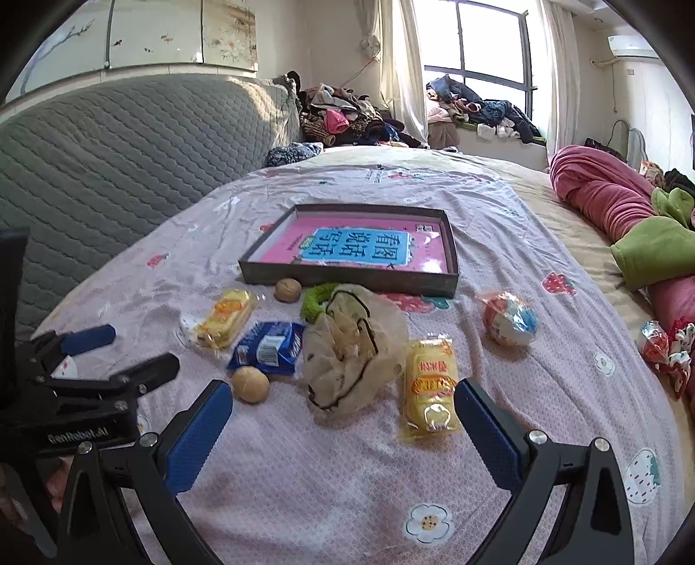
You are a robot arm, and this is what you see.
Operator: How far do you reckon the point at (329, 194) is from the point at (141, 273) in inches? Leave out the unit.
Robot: 18.4
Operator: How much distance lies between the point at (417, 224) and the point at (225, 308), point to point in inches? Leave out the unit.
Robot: 14.4
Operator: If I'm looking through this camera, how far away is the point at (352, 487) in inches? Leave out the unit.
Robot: 5.8
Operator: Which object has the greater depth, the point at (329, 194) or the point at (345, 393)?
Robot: point at (329, 194)
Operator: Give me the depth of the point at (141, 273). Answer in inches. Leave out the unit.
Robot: 15.8
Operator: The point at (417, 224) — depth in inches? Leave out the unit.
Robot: 18.6
